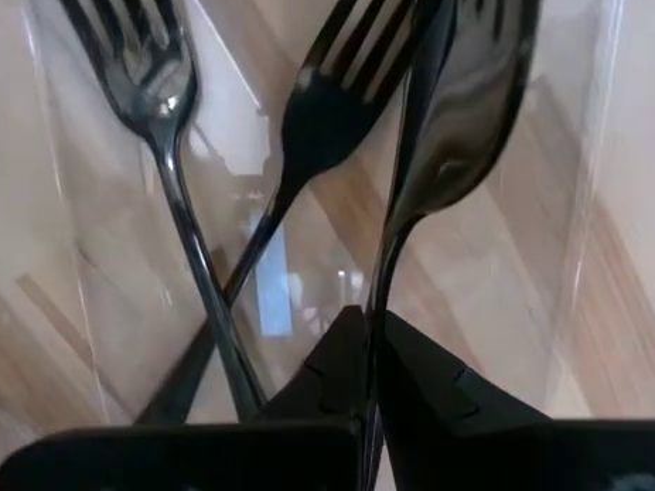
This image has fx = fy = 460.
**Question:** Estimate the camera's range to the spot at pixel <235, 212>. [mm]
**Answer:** Its depth is about 129 mm.

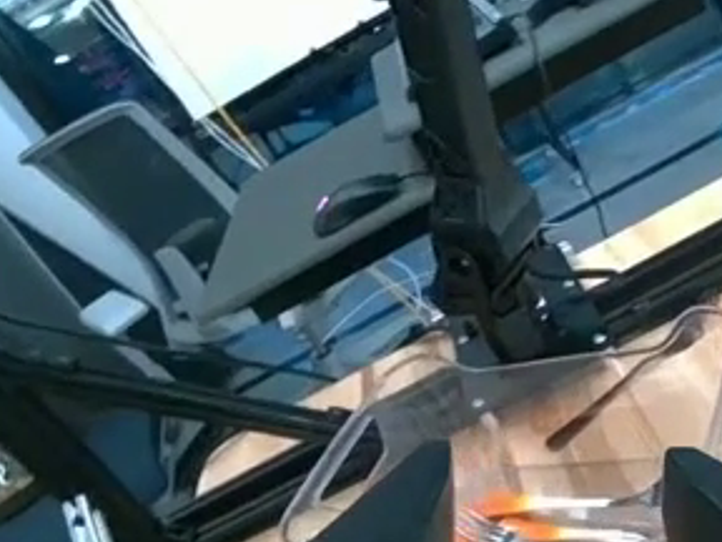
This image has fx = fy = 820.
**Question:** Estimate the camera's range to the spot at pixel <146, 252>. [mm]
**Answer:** Its depth is about 2355 mm.

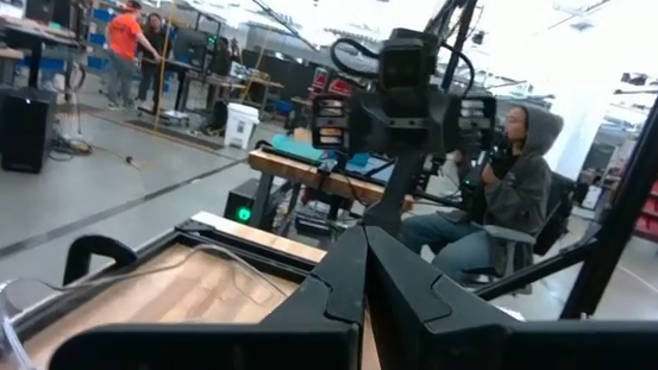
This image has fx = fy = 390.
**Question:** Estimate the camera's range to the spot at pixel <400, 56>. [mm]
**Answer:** Its depth is about 391 mm.

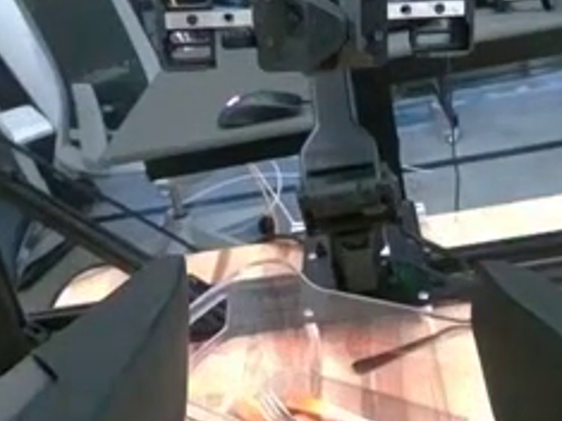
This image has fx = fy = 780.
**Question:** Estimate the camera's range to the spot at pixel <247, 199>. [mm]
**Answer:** Its depth is about 3058 mm.

